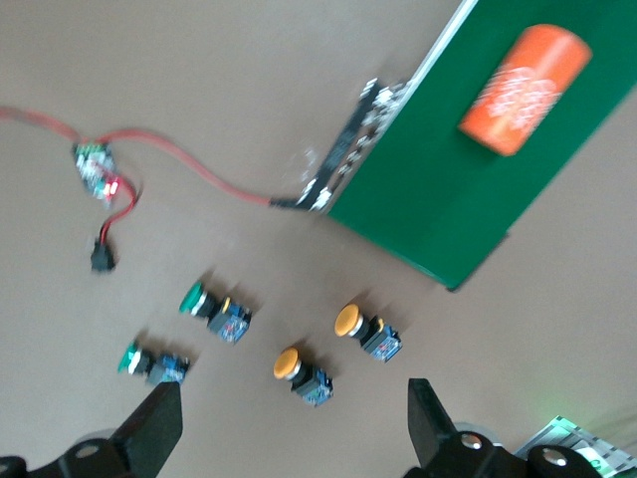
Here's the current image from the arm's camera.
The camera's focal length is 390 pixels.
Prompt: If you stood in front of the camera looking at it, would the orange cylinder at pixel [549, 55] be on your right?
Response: no

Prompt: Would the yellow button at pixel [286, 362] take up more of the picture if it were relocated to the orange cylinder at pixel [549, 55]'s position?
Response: yes

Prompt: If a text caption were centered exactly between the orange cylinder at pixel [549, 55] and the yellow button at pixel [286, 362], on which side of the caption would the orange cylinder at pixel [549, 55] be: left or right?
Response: right

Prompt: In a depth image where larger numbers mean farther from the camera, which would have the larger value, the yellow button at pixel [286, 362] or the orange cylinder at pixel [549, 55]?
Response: the yellow button

